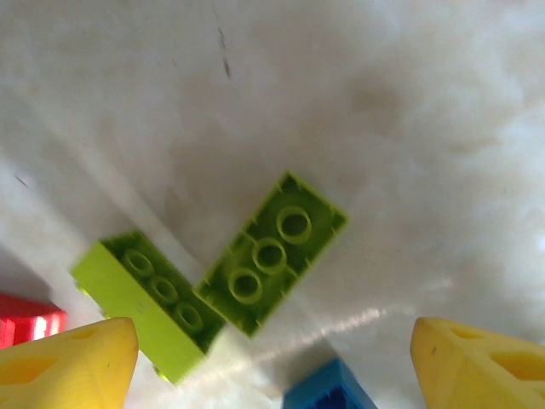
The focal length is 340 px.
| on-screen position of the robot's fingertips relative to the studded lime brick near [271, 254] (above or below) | below |
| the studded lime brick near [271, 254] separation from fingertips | 5cm |
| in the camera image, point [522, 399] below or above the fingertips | below |
